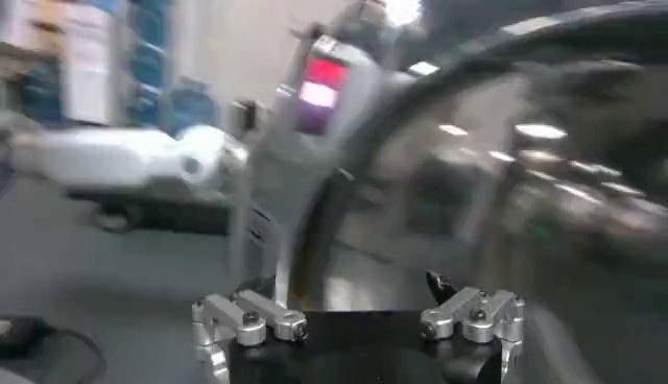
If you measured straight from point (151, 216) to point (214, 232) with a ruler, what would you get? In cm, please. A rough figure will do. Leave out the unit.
25

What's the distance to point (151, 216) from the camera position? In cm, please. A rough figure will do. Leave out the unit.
140

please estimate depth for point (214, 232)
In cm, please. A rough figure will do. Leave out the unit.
148

